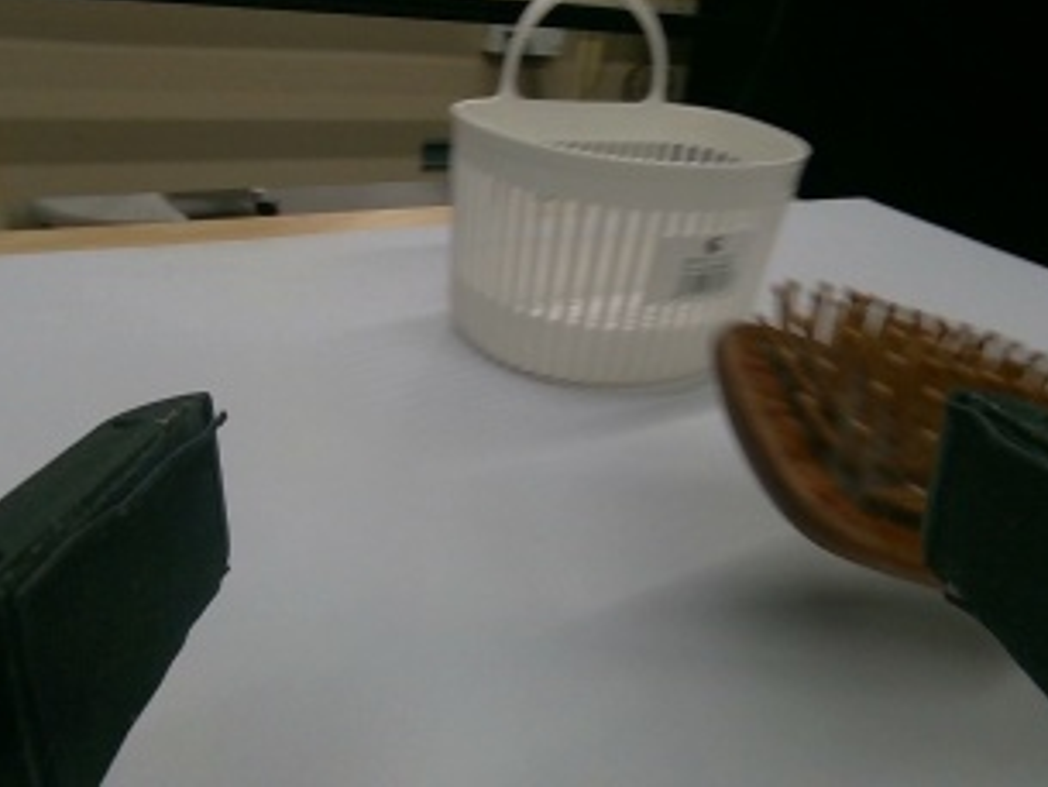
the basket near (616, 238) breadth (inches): 6
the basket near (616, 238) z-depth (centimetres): 29
